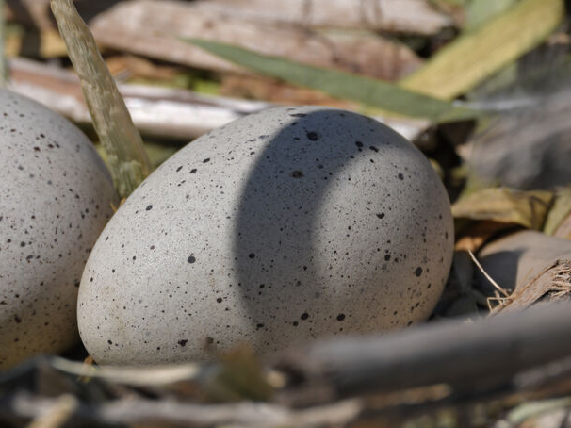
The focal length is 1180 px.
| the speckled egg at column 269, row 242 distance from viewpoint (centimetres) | 16.0 |
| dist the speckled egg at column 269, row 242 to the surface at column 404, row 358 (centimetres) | 4.3 |
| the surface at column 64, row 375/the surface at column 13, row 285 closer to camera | surface at column 64, row 375 |
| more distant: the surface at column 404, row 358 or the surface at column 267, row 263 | surface at column 267, row 263 |
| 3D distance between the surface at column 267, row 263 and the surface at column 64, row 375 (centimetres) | 3.3 |
